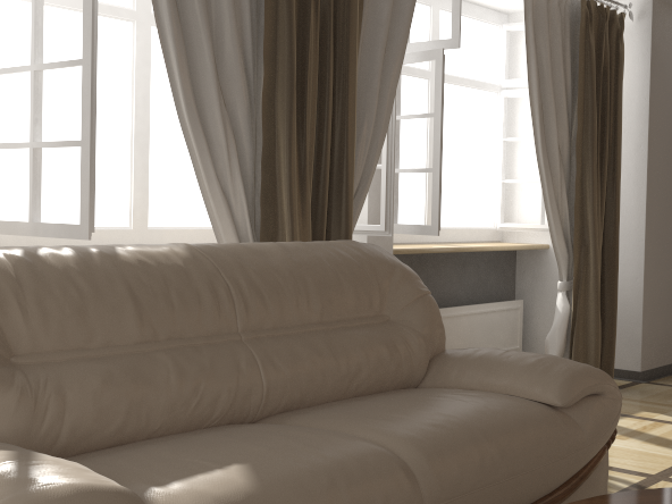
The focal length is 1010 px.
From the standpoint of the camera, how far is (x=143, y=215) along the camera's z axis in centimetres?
444

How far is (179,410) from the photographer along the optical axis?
7.99 feet

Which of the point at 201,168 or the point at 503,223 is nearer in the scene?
the point at 201,168

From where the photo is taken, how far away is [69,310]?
7.67 feet

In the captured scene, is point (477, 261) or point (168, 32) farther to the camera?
point (477, 261)

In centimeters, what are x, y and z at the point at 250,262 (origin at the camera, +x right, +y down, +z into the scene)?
(-24, 3, 286)

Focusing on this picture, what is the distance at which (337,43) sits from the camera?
3982mm

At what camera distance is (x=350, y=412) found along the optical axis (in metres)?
2.63

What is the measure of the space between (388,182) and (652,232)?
7.04 feet

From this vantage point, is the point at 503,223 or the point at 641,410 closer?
the point at 641,410

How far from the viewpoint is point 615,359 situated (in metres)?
6.05

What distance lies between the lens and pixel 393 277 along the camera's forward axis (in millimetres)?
3234

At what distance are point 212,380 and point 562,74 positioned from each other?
3502 mm

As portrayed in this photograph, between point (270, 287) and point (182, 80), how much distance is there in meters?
1.02

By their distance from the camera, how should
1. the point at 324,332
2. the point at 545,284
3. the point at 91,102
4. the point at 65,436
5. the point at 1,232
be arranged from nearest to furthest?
the point at 65,436 → the point at 324,332 → the point at 91,102 → the point at 1,232 → the point at 545,284

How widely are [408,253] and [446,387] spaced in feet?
7.17

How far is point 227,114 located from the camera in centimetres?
364

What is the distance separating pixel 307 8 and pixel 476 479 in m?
2.06

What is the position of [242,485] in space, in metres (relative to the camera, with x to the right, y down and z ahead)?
(-0.18, 0.46, 1.99)

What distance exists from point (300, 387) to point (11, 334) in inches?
31.8

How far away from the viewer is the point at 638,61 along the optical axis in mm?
5912

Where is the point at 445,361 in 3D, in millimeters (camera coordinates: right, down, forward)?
(349, 348, 3187)

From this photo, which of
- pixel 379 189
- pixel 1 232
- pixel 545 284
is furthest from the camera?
pixel 545 284
